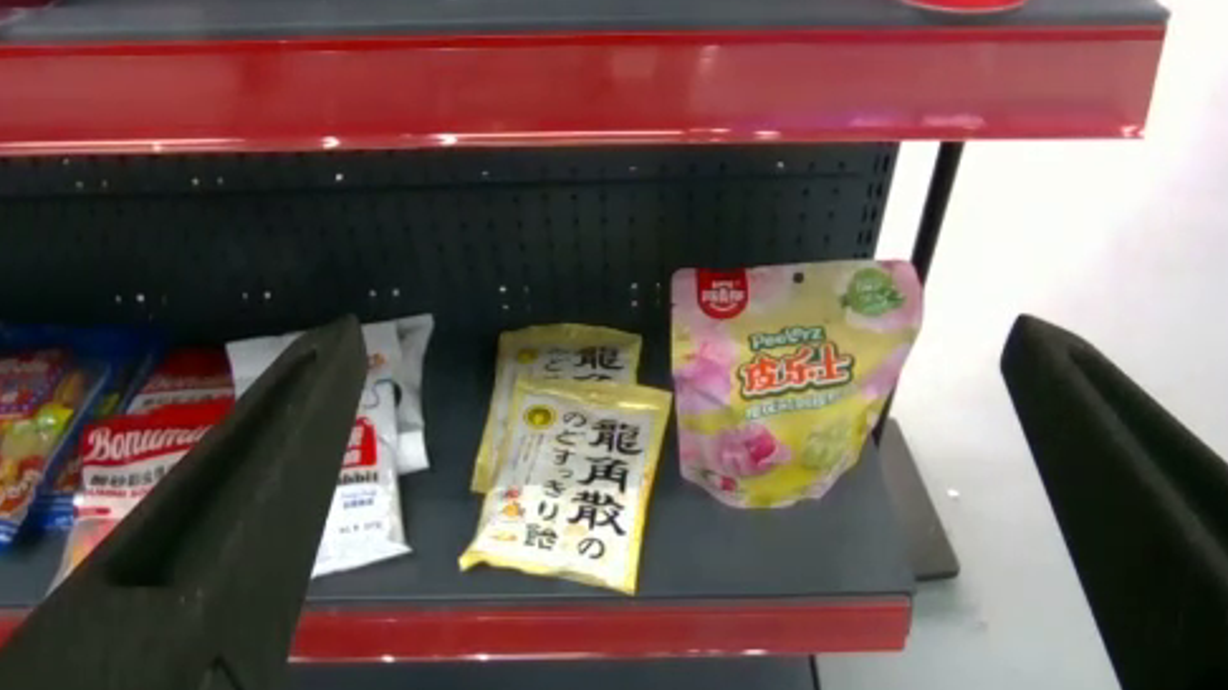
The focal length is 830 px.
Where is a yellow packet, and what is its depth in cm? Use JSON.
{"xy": [564, 501], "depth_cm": 64.3}
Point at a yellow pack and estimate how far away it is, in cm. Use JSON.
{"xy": [797, 332], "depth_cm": 57.3}
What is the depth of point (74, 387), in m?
0.730
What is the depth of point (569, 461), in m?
0.672
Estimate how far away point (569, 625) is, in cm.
61.2
